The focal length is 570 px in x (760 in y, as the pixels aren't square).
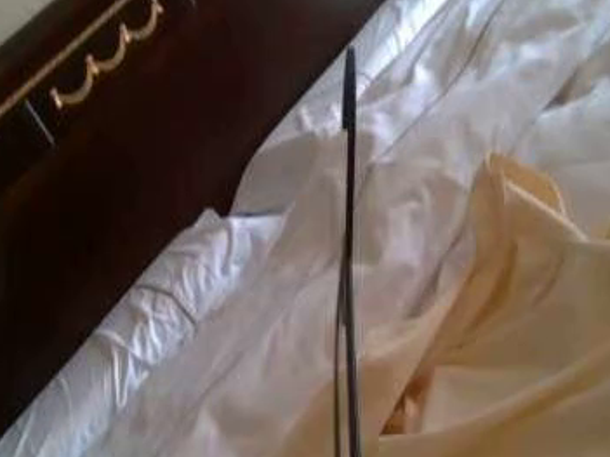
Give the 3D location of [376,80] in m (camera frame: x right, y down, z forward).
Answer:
(0.145, -0.221, 1.164)

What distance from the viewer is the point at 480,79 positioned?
808 mm

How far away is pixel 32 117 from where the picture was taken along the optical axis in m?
1.424

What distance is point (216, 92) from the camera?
5.405ft

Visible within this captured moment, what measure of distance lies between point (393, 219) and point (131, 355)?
672 millimetres

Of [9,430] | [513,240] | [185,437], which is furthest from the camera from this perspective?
[9,430]

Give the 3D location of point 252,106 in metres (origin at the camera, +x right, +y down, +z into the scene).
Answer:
(-0.152, -0.264, 1.696)

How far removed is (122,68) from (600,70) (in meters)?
1.204

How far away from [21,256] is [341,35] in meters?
1.071

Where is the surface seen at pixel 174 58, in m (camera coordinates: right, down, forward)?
(-0.357, -0.347, 1.600)

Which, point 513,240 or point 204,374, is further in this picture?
point 204,374

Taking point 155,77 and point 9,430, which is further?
point 155,77

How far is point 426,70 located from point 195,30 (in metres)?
0.869

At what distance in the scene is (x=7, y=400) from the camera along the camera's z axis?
1.351 metres

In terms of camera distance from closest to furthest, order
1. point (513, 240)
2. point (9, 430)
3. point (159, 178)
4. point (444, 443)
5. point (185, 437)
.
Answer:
point (444, 443)
point (513, 240)
point (185, 437)
point (9, 430)
point (159, 178)

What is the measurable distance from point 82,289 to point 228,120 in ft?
1.760

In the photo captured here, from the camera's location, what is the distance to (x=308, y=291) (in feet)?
2.289

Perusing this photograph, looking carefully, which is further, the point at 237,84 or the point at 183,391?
the point at 237,84

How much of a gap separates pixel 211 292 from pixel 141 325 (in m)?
0.154

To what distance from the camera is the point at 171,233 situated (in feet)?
5.080

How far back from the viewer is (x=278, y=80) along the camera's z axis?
1.744 m

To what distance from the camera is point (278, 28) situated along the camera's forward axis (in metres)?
1.760

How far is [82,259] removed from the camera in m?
1.447
